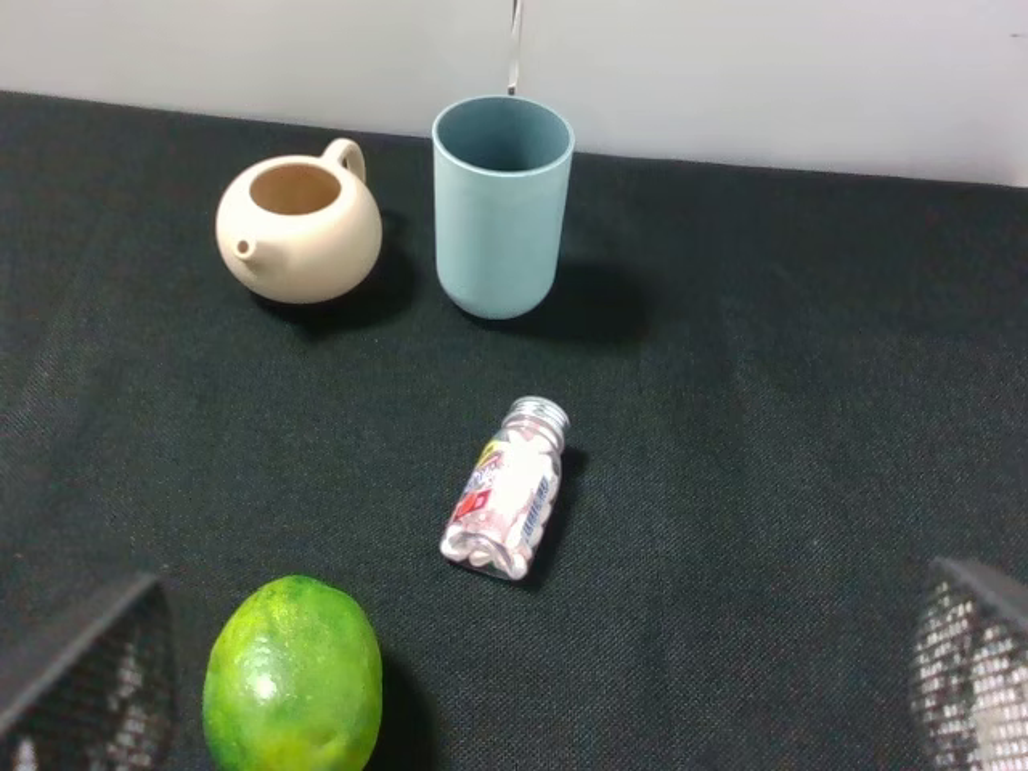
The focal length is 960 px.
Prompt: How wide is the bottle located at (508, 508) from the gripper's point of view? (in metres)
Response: 0.04

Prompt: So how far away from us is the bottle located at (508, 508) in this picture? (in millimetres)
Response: 411

